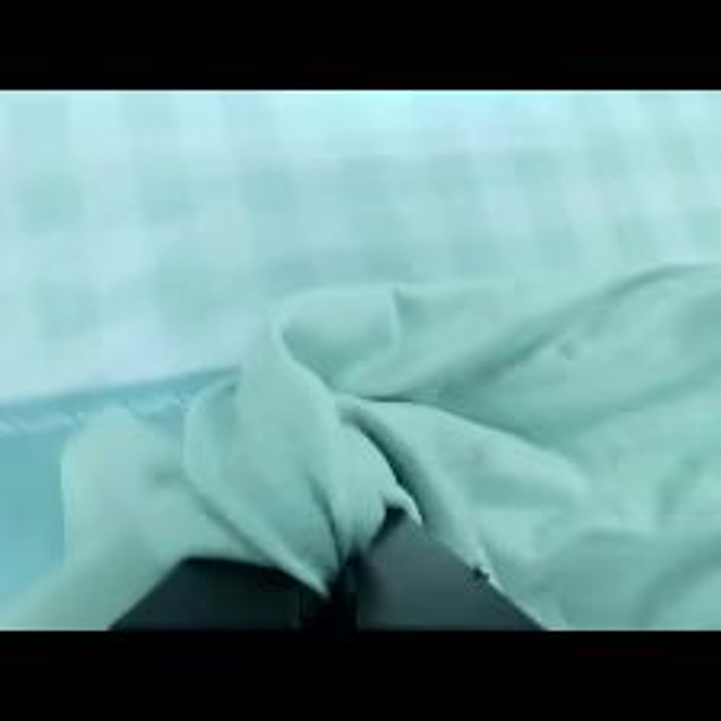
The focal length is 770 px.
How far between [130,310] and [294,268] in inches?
4.76

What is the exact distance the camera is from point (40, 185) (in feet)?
1.712

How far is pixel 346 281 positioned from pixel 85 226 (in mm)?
186

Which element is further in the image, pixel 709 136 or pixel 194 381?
pixel 709 136

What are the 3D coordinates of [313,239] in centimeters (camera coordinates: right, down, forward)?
(-1.6, -9.9, 57.2)

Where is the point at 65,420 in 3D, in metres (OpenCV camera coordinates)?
(-0.170, 0.030, 0.486)

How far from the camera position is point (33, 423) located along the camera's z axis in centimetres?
48.0

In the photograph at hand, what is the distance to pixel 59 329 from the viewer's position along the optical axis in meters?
0.502

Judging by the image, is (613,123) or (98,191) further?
(613,123)

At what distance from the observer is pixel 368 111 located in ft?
2.037

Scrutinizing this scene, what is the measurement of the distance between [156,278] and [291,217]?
11.2 centimetres

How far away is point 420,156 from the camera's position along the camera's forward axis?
2.035 ft

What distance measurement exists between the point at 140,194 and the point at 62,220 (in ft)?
0.187

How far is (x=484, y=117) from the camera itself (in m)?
0.650

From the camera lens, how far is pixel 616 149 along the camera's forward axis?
675mm

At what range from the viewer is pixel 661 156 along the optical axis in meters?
0.686

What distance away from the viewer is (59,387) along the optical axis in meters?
0.491

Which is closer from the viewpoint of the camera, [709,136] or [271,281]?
[271,281]

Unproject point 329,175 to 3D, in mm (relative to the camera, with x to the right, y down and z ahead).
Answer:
(-5, -152, 592)

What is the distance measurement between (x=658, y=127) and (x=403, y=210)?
274 mm

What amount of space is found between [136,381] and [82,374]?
34mm
